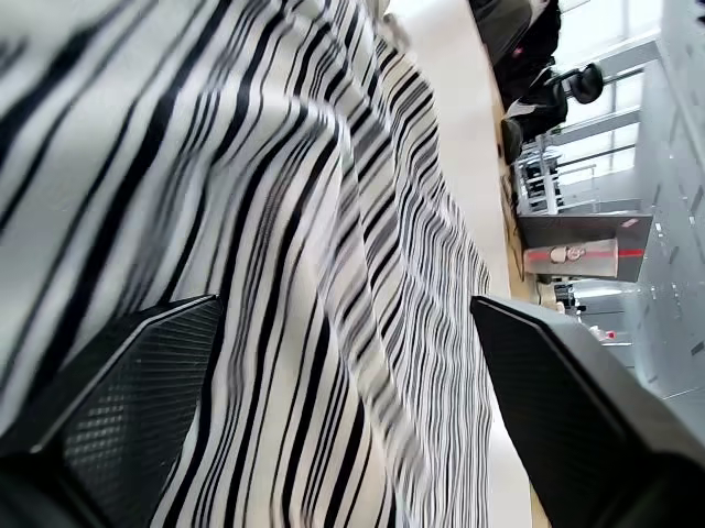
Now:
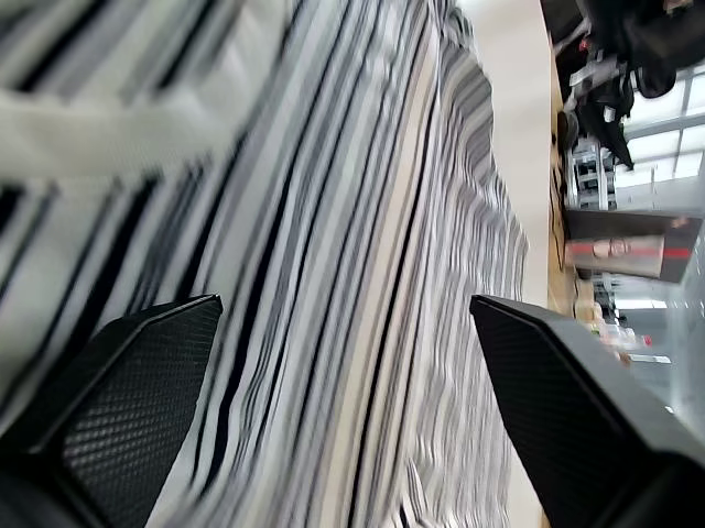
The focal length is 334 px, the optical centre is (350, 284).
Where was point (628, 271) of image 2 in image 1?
[586, 273]
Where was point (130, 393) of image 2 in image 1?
on the gripper
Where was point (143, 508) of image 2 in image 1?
on the gripper
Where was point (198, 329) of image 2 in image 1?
on the gripper
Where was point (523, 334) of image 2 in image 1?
on the gripper
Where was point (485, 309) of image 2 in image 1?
on the gripper
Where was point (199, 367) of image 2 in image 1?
on the gripper
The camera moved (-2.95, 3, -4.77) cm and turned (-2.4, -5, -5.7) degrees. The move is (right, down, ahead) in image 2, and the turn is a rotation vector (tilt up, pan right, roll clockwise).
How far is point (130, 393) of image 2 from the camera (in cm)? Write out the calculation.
Match in image 1: it moves with the camera, so can't triangulate
Estimated depth ~ 6.1 cm
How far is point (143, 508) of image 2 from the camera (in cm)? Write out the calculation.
Match in image 1: it moves with the camera, so can't triangulate
Estimated depth ~ 6.4 cm
